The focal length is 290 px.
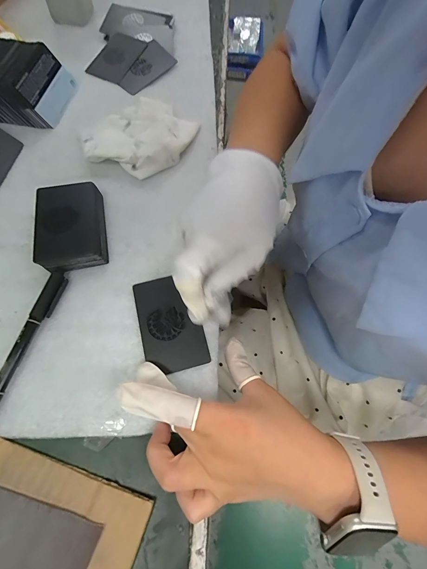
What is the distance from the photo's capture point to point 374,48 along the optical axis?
0.187 metres

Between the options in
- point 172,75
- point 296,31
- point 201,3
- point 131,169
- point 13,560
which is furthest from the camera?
point 201,3

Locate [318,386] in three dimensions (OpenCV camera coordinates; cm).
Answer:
(13.5, 13.0, 36.9)

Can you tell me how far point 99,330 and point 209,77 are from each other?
0.368m

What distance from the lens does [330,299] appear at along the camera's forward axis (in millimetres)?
258

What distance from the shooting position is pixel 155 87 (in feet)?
1.245

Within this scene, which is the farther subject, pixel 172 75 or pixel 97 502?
pixel 172 75

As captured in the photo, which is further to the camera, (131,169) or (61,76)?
(61,76)

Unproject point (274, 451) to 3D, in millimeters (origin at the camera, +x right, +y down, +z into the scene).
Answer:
(40, 109, 188)

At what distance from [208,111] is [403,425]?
0.461 metres

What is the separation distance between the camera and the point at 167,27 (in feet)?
1.369

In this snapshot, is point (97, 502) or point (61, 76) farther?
point (61, 76)

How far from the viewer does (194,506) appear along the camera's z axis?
0.188m

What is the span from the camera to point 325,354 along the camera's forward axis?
13.53 inches

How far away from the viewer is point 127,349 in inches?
9.62

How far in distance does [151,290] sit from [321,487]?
0.639ft

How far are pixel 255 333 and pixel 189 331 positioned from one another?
18.2cm

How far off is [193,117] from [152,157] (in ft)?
0.324

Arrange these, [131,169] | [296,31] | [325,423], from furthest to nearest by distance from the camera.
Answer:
1. [325,423]
2. [131,169]
3. [296,31]

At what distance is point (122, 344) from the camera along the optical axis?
0.805ft

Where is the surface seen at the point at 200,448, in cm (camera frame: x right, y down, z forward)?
(-0.8, 10.7, 18.8)

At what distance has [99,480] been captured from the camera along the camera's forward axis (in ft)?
0.668

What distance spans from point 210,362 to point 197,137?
0.870ft
